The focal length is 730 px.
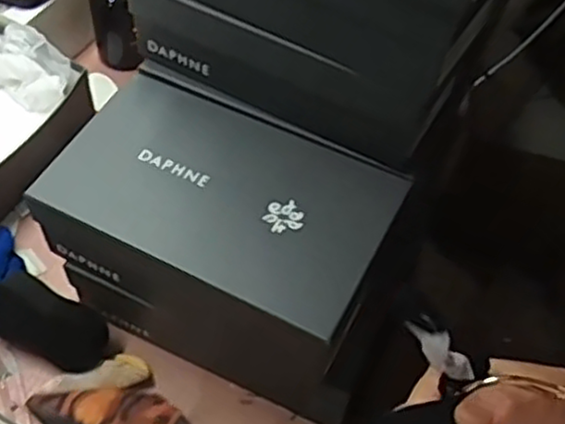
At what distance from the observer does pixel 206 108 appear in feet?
2.31

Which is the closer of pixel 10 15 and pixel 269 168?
pixel 269 168

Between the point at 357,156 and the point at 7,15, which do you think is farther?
the point at 7,15

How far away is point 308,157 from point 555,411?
0.34 metres

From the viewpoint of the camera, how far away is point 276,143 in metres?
0.68

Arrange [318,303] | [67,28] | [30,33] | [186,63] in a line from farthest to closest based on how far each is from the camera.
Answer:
1. [67,28]
2. [30,33]
3. [186,63]
4. [318,303]

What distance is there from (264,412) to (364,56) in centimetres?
36.0

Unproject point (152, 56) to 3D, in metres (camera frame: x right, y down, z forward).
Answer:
(-0.132, -0.157, 0.726)

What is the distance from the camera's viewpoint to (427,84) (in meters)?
0.58

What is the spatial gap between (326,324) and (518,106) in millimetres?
695

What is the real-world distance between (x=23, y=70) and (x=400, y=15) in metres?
0.52

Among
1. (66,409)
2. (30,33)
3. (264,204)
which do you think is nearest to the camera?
(66,409)

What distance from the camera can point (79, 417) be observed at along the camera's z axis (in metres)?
0.38

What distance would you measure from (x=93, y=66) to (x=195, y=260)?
0.51 meters

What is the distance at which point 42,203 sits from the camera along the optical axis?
2.047 ft

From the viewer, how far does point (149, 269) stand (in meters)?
0.62

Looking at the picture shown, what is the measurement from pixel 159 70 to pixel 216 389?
1.074 ft

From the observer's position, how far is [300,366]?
630mm

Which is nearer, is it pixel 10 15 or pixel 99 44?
pixel 10 15

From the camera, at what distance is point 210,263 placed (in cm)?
59.4

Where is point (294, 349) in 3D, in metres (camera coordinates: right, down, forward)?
(0.010, 0.113, 0.602)

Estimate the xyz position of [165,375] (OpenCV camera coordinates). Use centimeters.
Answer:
(-12.0, 16.8, 73.9)

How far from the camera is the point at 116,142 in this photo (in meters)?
0.67
